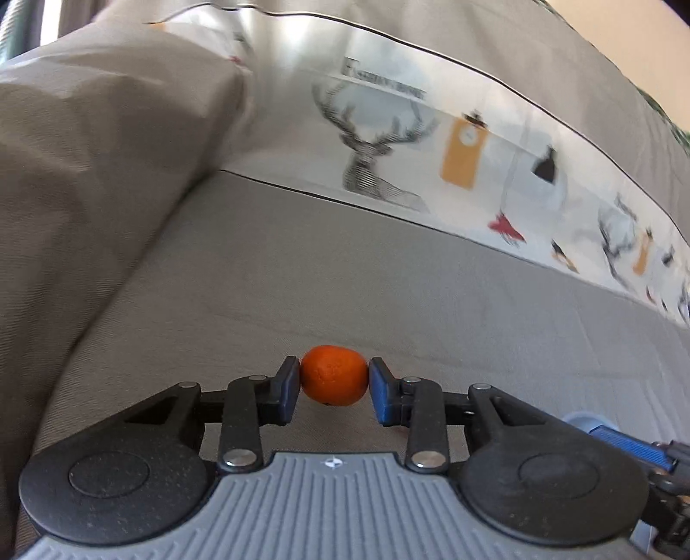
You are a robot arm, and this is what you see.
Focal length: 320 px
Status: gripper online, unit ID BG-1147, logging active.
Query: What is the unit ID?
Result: The unit ID is BG-1147.
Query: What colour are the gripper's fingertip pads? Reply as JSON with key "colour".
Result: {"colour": "blue"}
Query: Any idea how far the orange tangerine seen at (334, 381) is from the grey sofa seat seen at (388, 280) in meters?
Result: 0.173
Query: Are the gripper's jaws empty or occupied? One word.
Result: Occupied
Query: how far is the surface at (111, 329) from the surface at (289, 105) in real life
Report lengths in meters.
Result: 0.379
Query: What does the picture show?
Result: A gripper holds a small round orange object in front of a grey fabric-covered seat with a white band printed with deer and other designs.
